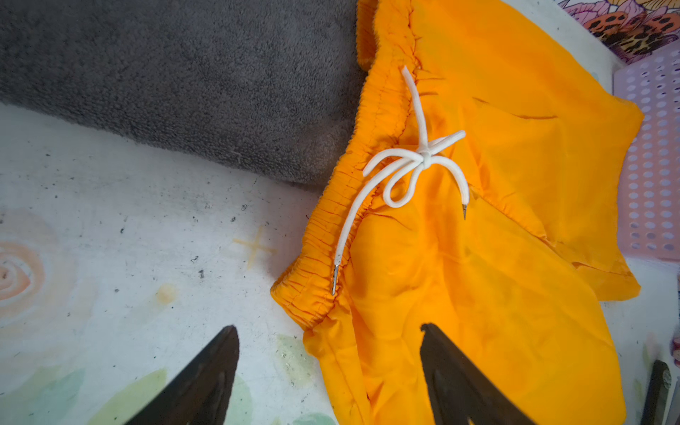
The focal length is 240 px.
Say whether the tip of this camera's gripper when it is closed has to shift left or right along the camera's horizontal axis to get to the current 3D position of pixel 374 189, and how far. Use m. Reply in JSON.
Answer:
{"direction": "right", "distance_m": 0.031}

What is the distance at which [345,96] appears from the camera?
189mm

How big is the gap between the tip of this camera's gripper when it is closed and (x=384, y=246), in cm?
8.7

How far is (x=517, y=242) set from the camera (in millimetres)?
244

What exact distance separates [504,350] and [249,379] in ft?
0.737

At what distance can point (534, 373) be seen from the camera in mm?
226

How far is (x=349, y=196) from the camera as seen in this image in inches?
6.45

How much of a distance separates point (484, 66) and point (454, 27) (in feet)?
0.179

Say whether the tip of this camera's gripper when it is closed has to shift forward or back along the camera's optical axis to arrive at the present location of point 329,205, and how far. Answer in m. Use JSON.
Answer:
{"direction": "forward", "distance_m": 0.068}

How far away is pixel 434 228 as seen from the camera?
0.210 m

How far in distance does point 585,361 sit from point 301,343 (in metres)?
0.289

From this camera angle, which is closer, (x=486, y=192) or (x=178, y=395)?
(x=178, y=395)

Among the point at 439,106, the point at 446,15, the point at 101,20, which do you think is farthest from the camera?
the point at 446,15

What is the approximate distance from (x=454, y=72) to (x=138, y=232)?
1.001ft

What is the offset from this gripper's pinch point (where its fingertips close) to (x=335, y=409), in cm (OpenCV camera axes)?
(0.3, 8.2, 7.1)

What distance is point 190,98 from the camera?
5.82 inches

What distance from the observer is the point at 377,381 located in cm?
17.2

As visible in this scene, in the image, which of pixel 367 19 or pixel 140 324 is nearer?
pixel 140 324

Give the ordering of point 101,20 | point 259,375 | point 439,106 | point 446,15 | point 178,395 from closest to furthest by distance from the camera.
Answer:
1. point 178,395
2. point 101,20
3. point 259,375
4. point 439,106
5. point 446,15

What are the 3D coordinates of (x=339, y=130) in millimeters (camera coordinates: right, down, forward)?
(5, -53, 182)

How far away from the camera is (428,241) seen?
204 millimetres

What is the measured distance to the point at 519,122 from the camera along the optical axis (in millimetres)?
284

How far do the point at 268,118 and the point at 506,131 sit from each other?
0.274m

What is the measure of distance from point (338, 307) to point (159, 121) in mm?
155

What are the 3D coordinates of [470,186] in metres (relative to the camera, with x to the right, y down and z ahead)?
(0.143, -0.019, 0.247)

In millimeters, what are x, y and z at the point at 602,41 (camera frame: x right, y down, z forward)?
(507, -285, 445)

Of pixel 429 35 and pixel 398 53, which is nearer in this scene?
pixel 398 53
